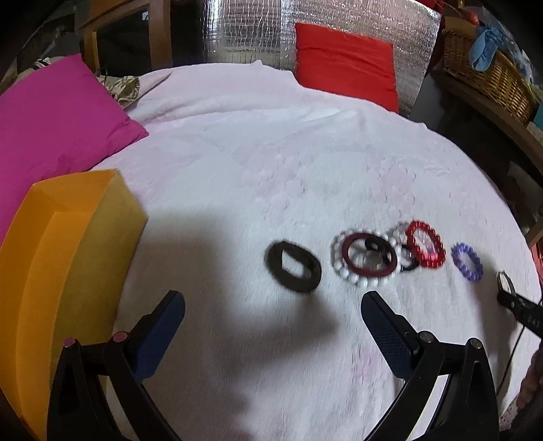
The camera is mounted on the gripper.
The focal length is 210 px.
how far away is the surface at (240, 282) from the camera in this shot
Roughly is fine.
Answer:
15 centimeters.
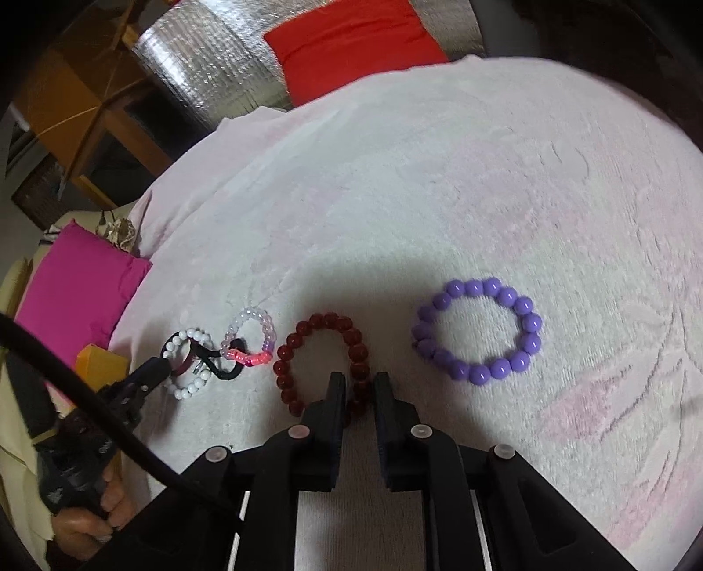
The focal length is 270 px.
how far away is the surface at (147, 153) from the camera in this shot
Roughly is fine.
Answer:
57 centimeters.
